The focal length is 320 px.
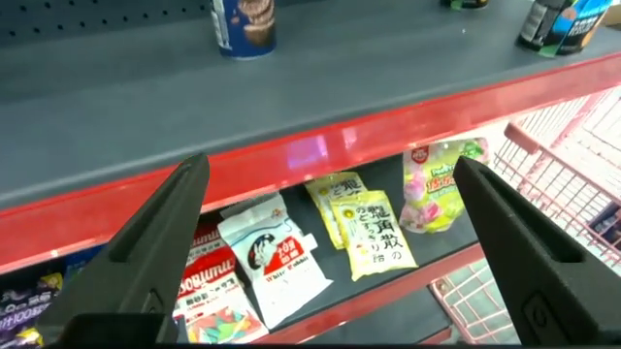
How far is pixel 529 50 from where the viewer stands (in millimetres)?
344

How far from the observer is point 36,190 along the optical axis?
0.693ft

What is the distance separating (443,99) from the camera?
28.7 centimetres

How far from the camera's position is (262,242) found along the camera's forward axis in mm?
608

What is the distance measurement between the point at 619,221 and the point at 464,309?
606mm

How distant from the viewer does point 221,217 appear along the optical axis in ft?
2.263

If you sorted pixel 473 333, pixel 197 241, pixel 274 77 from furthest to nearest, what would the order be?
pixel 473 333, pixel 197 241, pixel 274 77

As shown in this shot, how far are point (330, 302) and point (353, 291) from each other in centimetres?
5.0

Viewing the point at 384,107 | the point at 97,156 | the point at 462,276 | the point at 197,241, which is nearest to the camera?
the point at 97,156

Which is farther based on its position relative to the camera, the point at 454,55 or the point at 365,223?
the point at 365,223

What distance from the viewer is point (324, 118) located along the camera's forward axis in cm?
25.9

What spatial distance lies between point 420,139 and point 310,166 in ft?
0.357

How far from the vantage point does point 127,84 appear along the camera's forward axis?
1.040 ft

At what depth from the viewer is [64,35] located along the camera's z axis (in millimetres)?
401

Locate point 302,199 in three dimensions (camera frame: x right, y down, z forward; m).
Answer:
(-0.017, 0.042, 0.748)

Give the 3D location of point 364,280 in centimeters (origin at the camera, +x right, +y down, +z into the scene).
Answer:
(10.6, 19.1, 61.0)

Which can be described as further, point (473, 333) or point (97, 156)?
point (473, 333)

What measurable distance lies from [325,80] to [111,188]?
0.666 feet

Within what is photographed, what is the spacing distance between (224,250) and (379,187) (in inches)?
15.30

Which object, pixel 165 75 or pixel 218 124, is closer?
pixel 218 124

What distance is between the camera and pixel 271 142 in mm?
247

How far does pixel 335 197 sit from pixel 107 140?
20.52 inches

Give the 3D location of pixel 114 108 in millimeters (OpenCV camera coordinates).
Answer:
(-178, -67, 286)
